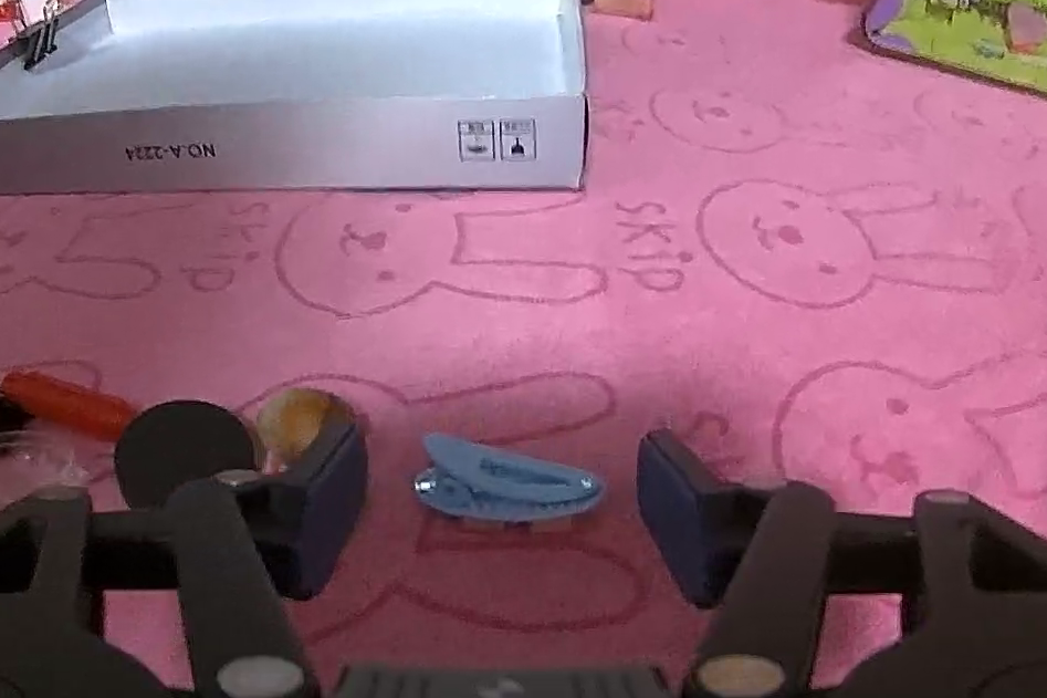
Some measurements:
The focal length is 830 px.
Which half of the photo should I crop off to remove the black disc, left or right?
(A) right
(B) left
B
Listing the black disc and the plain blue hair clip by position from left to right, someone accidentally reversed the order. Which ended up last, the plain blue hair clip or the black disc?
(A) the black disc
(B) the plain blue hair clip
A
